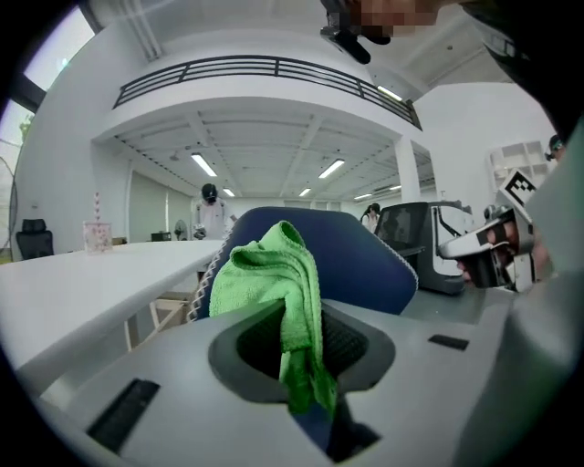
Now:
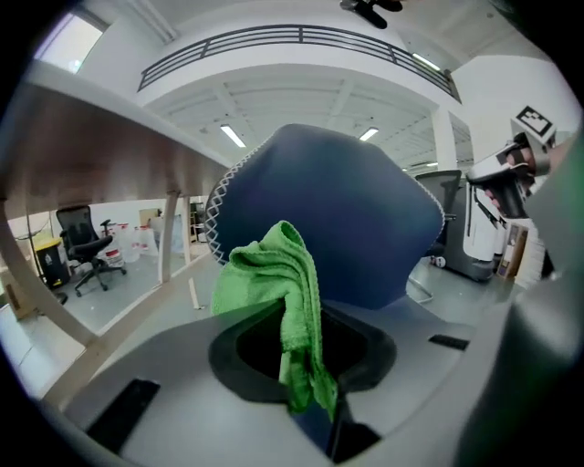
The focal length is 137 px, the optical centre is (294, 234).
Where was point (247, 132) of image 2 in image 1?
[218, 161]
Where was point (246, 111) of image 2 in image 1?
[218, 141]
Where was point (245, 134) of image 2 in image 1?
[216, 163]
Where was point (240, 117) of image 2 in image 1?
[212, 146]
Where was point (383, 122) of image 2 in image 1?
[349, 154]
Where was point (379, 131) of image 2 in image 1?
[345, 162]
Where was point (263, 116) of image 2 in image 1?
[234, 147]
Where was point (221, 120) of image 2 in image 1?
[192, 148]
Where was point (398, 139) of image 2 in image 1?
[362, 168]
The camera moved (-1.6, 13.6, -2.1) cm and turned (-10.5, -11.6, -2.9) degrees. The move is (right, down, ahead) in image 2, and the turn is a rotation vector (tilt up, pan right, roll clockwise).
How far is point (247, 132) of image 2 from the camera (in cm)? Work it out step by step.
Same point in image 1: (218, 161)
Lens distortion: too large to triangulate
Depth: about 310.1 cm
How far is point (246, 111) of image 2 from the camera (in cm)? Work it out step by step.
Same point in image 1: (218, 141)
Lens distortion: too large to triangulate
Depth: about 223.5 cm
